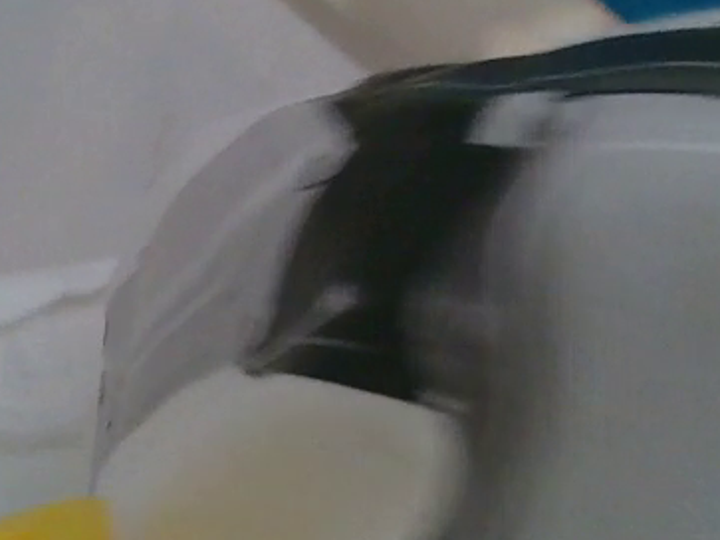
Q: Please identify which of the spot at pixel (562, 38) and the spot at pixel (74, 286) is nearest the camera. Reply in plain English.
A: Looks like the spot at pixel (74, 286).
Q: Depth to the spot at pixel (84, 223), please. I need it in inches. Reply in plain English.
A: Approximately 15.0 inches.
Q: Checking: how far is the spot at pixel (32, 332) from my camera right now? I need it in inches. Reply in plain English.
A: 13.1 inches or so.
Q: Say how far the spot at pixel (32, 332) is from the spot at pixel (522, 8). I need it in inches. Reply in plain English.
A: approx 16.5 inches
Q: Depth of the spot at pixel (522, 8) minus depth of the spot at pixel (76, 447)? I need it in inches. Reply in plain English.
A: About 10.1 inches.
Q: If I'm looking through this camera, how far away is the spot at pixel (30, 322)? I need it in inches. Reply in plain English.
A: 13.2 inches.
Q: How far is the spot at pixel (74, 286) to the spot at pixel (84, 223)? I need it in inches. Reply in plain English.
A: About 1.5 inches.
